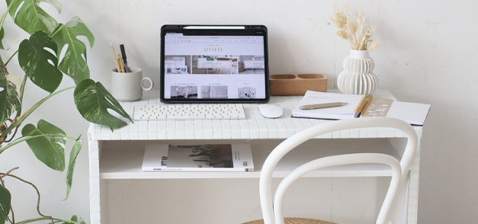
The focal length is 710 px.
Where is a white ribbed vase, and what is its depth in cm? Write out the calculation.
Position in the image: (357, 74)
Opposite edges: (355, 94), (360, 50)
Apparent span = √((360 - 355)² + (94 - 50)²) = 44 px
True span ≈ 11.8 cm
Depth = focal length · true span / apparent span = 710 · 11.8 / 44 = 190.4 cm
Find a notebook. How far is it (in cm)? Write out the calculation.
Position in the image: (353, 101)
Opposite edges: (298, 104), (428, 112)
Apparent span = √((428 - 298)² + (112 - 104)²) = 130 px
True span ≈ 32.7 cm
Depth = focal length · true span / apparent span = 710 · 32.7 / 130 = 178.6 cm
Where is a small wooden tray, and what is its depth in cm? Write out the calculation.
Position in the image: (296, 84)
Opposite edges: (271, 85), (326, 81)
Apparent span = √((326 - 271)² + (85 - 81)²) = 55 px
True span ≈ 15.4 cm
Depth = focal length · true span / apparent span = 710 · 15.4 / 55 = 198.8 cm
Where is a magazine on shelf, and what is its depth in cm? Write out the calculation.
Position in the image: (197, 158)
Opposite edges: (143, 158), (251, 158)
Apparent span = 251 - 143 = 108 px
True span ≈ 27.4 cm
Depth = focal length · true span / apparent span = 710 · 27.4 / 108 = 180.1 cm
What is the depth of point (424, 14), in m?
2.00
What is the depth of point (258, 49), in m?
1.94
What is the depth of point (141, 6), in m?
1.96
